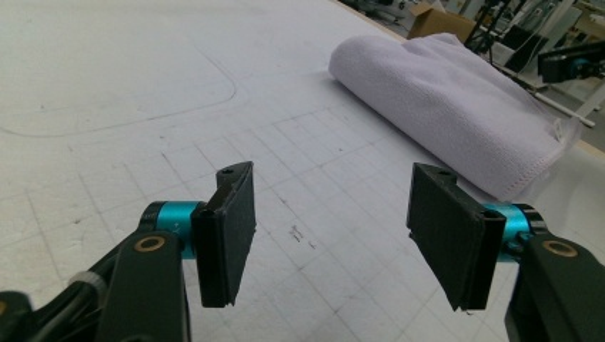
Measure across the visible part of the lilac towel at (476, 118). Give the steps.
True span ~ 17.5 cm
Opposite edges: (358, 37), (547, 167)
Span in the image = sqrt((547 - 358)**2 + (167 - 37)**2) = 229 px
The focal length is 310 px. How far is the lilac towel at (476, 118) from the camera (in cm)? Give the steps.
Distance = focal length * true span / span in the image = 310 * 17.5 / 229 = 23.7 cm
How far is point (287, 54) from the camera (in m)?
0.314
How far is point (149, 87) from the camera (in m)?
0.210
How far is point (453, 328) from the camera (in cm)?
14.2
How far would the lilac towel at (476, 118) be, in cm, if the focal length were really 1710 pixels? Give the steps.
Distance = focal length * true span / span in the image = 1710 * 17.5 / 229 = 130.7 cm
